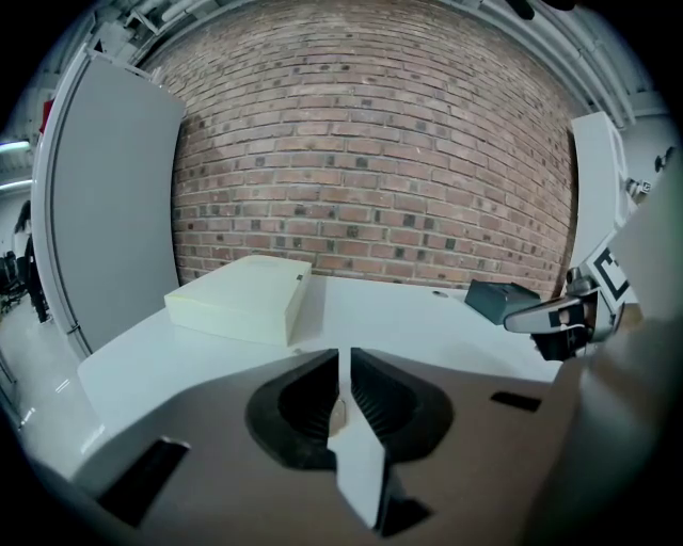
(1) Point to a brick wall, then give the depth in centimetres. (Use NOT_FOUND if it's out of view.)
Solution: column 372, row 161, 47.4 cm
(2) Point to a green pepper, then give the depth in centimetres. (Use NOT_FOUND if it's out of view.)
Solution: NOT_FOUND
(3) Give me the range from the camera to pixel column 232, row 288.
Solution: Around 27.7 cm
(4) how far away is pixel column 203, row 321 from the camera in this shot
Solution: Around 22.1 cm
